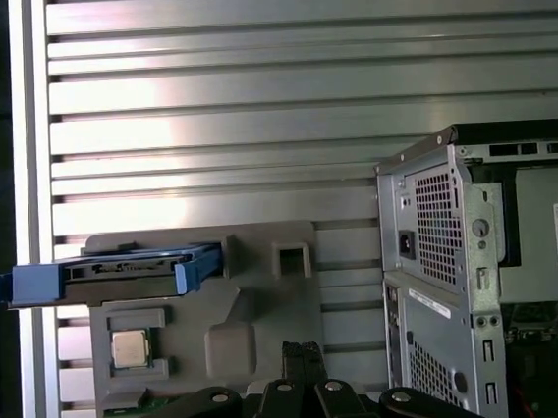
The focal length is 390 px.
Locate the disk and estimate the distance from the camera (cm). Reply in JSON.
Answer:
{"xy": [111, 274], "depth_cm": 22.0}

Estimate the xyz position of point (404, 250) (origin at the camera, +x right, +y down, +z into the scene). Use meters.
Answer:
(0.109, 0.036, 0.339)

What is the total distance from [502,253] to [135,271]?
202 mm

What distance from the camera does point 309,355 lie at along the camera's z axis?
14.9 cm

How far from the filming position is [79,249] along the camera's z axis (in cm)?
37.3

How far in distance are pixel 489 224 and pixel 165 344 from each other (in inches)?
11.62

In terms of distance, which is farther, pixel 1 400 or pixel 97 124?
pixel 1 400

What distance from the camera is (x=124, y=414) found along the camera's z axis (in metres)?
0.336

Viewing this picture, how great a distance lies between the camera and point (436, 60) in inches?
14.96

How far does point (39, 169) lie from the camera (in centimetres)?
37.5

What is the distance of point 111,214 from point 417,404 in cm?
33.7

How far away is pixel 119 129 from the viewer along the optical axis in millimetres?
377

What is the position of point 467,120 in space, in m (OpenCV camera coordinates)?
(0.185, -0.088, 0.379)

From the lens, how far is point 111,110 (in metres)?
0.377

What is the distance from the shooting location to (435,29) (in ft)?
1.248

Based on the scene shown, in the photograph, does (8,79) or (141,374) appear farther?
(8,79)

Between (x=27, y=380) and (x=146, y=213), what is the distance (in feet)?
0.640

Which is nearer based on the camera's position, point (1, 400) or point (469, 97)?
point (469, 97)
